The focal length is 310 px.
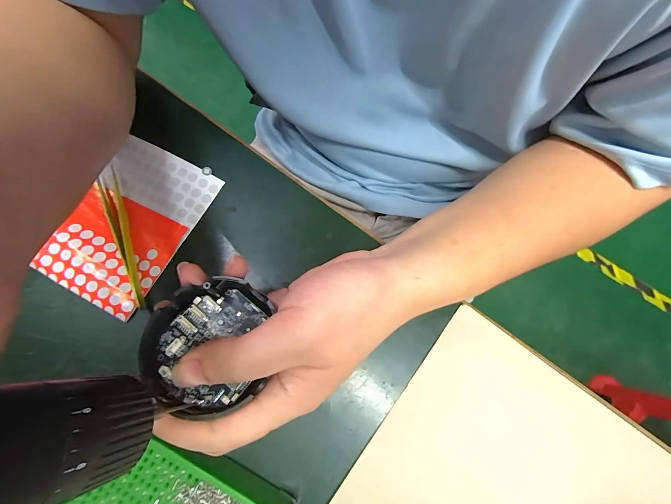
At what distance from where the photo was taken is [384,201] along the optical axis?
0.353m

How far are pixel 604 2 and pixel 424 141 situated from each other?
16.9 cm

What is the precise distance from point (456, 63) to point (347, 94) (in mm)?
97

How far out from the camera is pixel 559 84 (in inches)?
7.76

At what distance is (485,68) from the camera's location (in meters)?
0.216

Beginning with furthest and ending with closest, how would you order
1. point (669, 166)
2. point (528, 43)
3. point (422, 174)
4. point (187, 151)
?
point (422, 174) > point (187, 151) > point (669, 166) > point (528, 43)

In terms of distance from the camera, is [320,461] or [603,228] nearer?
[320,461]

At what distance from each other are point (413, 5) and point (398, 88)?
0.075m

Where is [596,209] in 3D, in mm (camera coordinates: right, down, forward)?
(183, -30, 216)

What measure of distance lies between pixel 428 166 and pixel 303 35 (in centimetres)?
16.9

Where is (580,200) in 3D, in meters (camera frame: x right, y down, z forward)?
(0.168, -0.035, 0.213)

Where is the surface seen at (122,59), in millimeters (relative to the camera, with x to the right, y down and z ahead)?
(-153, -138, 222)

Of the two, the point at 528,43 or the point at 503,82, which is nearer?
the point at 528,43

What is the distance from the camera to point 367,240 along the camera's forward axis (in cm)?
24.2

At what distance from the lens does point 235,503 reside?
0.174 meters

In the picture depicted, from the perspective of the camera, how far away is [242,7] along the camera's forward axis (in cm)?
21.2

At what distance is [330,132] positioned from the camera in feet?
1.057

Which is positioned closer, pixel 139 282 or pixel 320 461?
pixel 320 461

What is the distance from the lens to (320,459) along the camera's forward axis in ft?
0.652

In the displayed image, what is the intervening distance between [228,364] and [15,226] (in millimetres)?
96

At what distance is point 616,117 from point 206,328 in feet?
0.934

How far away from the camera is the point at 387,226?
379mm

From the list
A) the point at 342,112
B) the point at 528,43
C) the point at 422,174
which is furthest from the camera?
the point at 422,174
